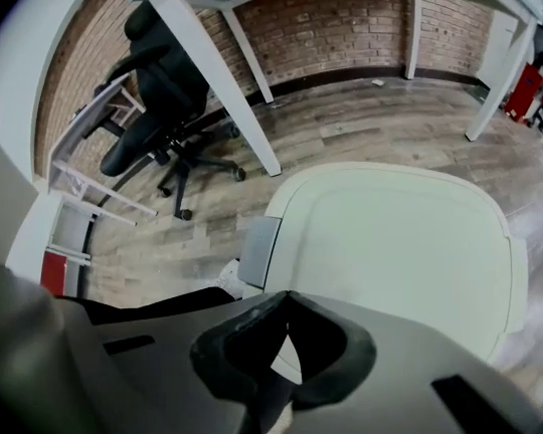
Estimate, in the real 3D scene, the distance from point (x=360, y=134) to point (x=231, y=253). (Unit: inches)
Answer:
They're about 31.5 inches apart.
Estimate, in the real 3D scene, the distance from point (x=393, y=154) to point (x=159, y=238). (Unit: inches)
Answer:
They're about 52.2 inches apart.
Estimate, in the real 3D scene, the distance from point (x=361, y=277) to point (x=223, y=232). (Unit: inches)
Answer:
They're about 24.8 inches apart.
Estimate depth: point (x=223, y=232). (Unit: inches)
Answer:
Maybe 26.4 inches.
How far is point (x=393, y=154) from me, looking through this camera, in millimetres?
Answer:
Roughly 504 millimetres.
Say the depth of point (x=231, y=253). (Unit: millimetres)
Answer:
About 617 millimetres from the camera.
